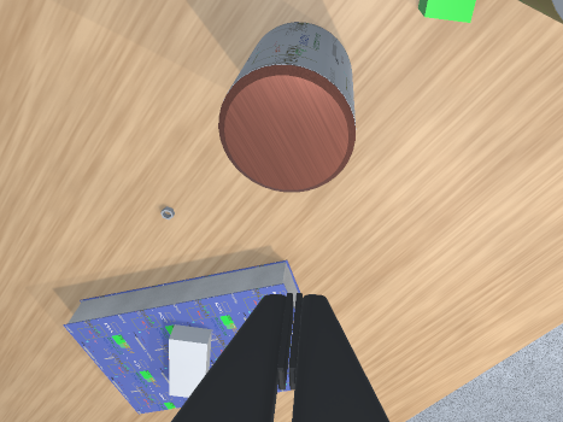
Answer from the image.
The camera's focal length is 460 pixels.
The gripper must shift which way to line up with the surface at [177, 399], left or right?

left

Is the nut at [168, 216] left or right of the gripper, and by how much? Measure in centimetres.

left: 13.7 centimetres

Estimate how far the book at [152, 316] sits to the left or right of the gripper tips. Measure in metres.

left: 0.162 metres

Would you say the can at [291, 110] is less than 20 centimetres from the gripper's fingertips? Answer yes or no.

yes

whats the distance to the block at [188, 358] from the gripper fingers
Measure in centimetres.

34.9 centimetres

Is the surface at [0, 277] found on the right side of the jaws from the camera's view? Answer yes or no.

no

